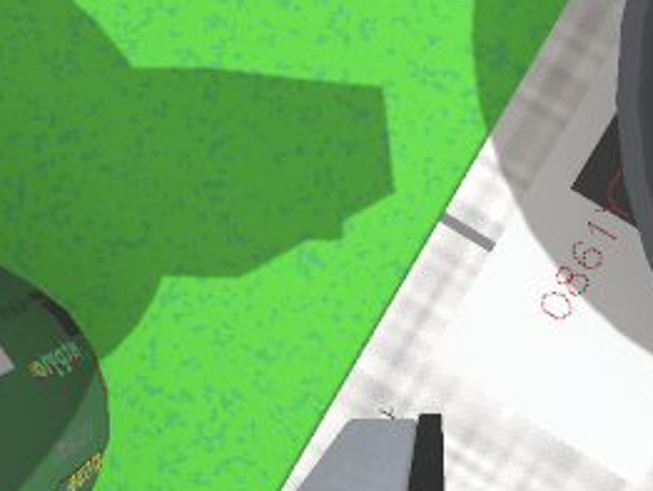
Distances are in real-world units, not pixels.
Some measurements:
(1) how far the point at (93,257) from the point at (567,183)
A rough figure will do. Don't use digits.
Solution: eighty-nine millimetres
(2) Depth to the point at (644,18), please. A rough figure will do. Don't use digits.
Solution: one hundred seventy-seven millimetres
(3) Are the camera and the point at (567,183) separated by more than 350 millimetres?
Solution: no
(4) Where along the depth axis is the point at (93,257), counting from the camera? A rough figure will do. Don't use digits.
Solution: two hundred fifty-five millimetres
